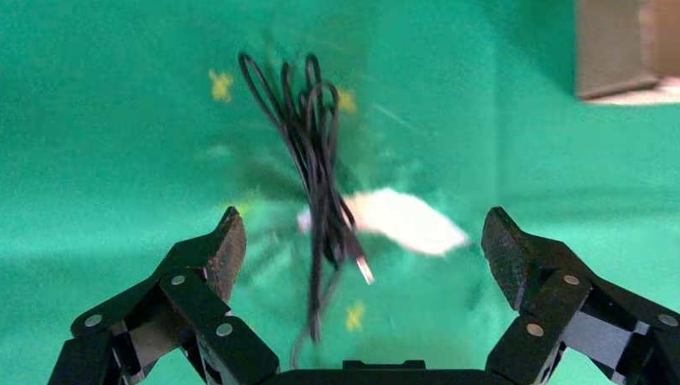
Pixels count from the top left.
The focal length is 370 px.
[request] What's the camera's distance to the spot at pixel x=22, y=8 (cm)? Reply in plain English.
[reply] The camera is separated from the spot at pixel x=22, y=8 by 17.8 centimeters.
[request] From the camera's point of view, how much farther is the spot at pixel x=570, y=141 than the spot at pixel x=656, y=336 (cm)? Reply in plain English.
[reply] With the spot at pixel x=656, y=336 set to zero depth, the spot at pixel x=570, y=141 sits at 16.0 centimeters.
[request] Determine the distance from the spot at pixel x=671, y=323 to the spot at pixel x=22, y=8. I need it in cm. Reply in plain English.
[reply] A straight line from the spot at pixel x=671, y=323 to the spot at pixel x=22, y=8 would be 27.7 centimeters long.
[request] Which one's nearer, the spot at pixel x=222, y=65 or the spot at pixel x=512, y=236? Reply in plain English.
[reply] In the comparison between the spot at pixel x=222, y=65 and the spot at pixel x=512, y=236, the closer to the camera is the spot at pixel x=512, y=236.
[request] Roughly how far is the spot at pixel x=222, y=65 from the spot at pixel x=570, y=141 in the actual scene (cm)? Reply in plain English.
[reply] Measured point to point, the spot at pixel x=222, y=65 and the spot at pixel x=570, y=141 are 22.3 centimeters apart.
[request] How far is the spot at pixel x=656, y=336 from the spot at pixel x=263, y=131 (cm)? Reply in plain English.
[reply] The actual distance between the spot at pixel x=656, y=336 and the spot at pixel x=263, y=131 is close to 17.8 centimeters.
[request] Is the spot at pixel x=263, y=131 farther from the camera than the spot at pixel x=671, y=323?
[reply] Yep
